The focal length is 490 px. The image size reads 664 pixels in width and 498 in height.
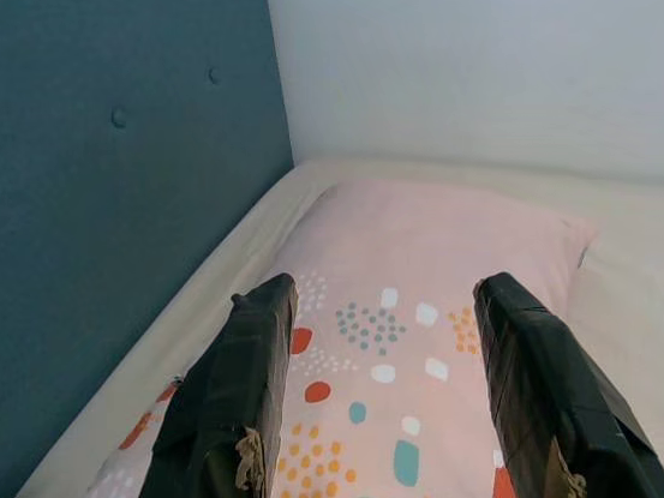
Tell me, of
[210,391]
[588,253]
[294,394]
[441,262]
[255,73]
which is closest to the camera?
[210,391]

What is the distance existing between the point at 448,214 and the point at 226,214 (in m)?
0.435

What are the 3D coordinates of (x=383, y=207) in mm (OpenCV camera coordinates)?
(60, -49, 573)

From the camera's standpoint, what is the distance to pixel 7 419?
520mm

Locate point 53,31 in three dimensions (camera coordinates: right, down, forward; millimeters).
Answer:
(-293, -229, 512)

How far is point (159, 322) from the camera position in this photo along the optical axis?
70.4 cm

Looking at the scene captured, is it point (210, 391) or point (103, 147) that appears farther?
point (103, 147)

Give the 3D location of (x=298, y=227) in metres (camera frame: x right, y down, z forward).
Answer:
(-0.042, -0.027, 0.615)

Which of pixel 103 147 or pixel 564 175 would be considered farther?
pixel 564 175

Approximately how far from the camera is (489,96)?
2.811 feet

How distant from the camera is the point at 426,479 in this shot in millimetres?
311

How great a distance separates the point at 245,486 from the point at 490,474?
0.308 m

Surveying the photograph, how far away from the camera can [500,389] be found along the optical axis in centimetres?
9.0

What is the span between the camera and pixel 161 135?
679mm

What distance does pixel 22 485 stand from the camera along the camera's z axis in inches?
21.46

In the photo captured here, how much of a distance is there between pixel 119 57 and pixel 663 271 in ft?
2.480

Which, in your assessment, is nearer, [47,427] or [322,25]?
[47,427]

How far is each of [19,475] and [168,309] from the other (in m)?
0.258

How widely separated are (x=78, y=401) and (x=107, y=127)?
0.333 m

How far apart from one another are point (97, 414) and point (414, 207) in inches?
17.56

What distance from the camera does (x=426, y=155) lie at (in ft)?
3.126

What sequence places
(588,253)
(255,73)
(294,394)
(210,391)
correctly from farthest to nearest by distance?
(255,73), (588,253), (294,394), (210,391)

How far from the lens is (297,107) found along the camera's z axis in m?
0.993
